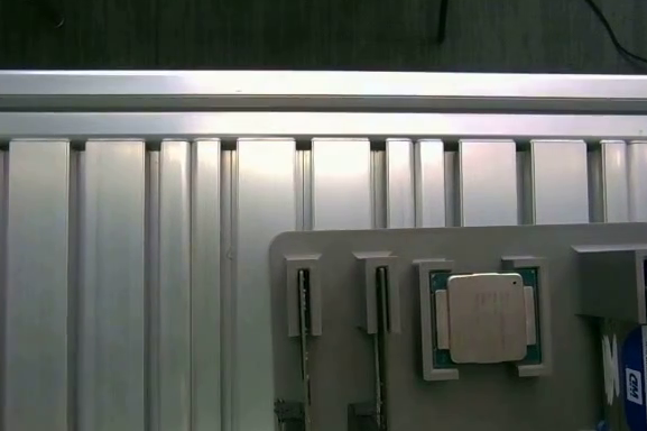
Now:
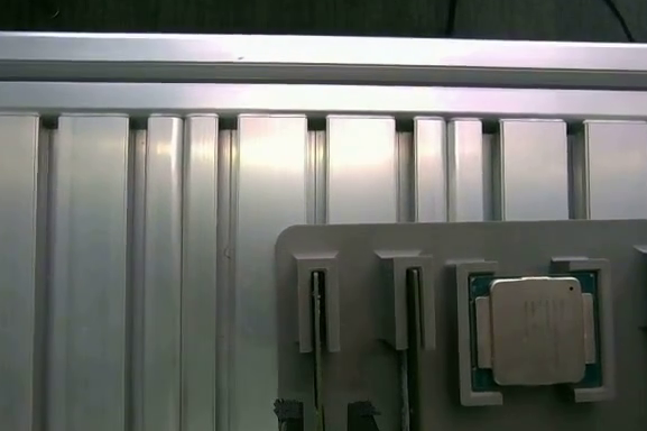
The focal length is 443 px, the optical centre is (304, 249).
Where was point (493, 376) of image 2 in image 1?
[451, 356]
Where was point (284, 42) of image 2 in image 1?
[275, 76]
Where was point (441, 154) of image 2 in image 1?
[409, 169]
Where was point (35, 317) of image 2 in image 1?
[68, 310]
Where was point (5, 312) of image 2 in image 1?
[43, 306]
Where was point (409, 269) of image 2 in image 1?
[378, 268]
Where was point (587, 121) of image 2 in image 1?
[533, 141]
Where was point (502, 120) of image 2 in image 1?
[461, 141]
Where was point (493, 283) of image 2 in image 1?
[450, 278]
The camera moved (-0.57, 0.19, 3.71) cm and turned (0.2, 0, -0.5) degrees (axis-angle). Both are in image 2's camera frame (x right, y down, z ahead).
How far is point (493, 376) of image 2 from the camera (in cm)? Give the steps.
In image 1: (451, 356)
Lens distortion: small
With the camera's turn undone = (451, 356) rotated by (-0.2, 0, 0.5) degrees = (450, 359)
Shift in x = 450 − 493 = -43 px
Pixels from centre = 450 − 304 = 146 px
Depth = (focal length × move right − pixels from centre × move ahead) / shift = (443 × (-0.57) − 146 × 3.71) / (-43) = (-252.51 − 541.66) / (-43) = -794.17 / (-43) = 18.5 cm
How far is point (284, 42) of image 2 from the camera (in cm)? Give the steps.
In image 1: (275, 76)
Lens distortion: small
With the camera's turn undone = (275, 76) rotated by (-0.2, 0, 0.5) degrees = (277, 78)
Shift in y = 78 − 42 = 36 px
Pixels from centre = 78 − 249 = -171 px
Depth = (focal length × move down − pixels from centre × move ahead) / shift = (443 × 0.19 − (-171) × 3.71) / 36 = (84.17 − (-634.41)) / 36 = 718.58 / 36 = 20.0 cm
